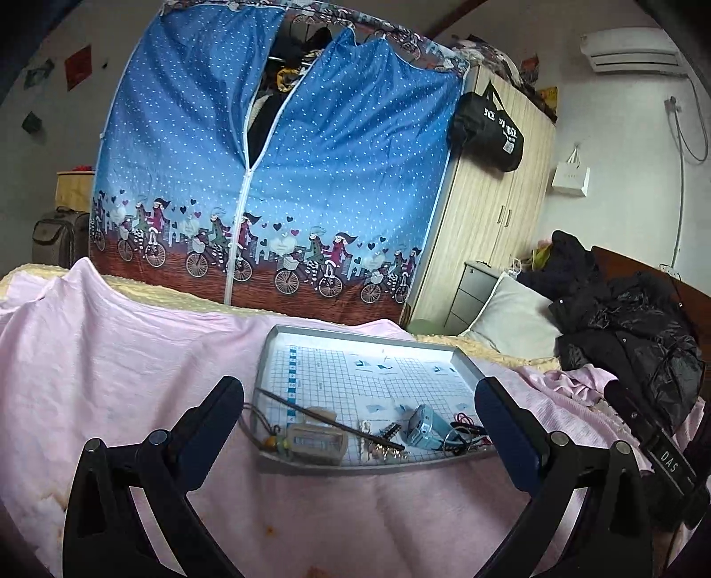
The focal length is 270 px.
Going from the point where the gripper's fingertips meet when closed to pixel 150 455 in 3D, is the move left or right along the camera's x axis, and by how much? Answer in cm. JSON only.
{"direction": "left", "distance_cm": 5.8}

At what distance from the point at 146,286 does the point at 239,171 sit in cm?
58.5

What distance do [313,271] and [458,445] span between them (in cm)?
85.1

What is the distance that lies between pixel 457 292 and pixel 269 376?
3.823ft

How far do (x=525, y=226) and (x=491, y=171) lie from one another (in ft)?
1.33

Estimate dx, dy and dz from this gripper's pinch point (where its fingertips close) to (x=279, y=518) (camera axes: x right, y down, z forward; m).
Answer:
(-0.066, 0.152, 0.041)

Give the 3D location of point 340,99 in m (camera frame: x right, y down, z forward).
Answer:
(-0.065, -0.762, 0.833)

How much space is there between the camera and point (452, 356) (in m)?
0.51

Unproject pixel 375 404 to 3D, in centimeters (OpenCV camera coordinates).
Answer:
(2.5, 14.2, 35.2)

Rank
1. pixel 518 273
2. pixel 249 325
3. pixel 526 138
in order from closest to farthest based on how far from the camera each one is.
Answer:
pixel 249 325 < pixel 518 273 < pixel 526 138

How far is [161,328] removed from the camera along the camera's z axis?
33.9cm

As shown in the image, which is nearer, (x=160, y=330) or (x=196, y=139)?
(x=160, y=330)

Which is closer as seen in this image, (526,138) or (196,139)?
(196,139)

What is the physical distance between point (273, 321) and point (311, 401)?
18.8cm

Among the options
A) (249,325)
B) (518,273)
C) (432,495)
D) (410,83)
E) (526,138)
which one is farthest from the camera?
(526,138)

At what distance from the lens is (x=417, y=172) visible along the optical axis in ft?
3.25

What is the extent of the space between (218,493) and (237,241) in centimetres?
89.2

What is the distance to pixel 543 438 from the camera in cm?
6.1

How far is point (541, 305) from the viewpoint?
77.9 cm

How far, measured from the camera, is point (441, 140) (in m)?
0.99

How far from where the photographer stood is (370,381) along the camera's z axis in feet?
1.30

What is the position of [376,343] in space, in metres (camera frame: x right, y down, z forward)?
(0.033, 0.077, 0.470)

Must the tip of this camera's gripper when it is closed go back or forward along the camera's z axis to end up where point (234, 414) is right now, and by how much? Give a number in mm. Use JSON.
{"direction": "back", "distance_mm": 39}

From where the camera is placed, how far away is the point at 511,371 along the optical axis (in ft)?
1.80

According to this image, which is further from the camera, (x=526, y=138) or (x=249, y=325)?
(x=526, y=138)

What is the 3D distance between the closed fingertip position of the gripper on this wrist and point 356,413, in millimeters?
223

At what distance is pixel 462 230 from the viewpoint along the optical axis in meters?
1.21
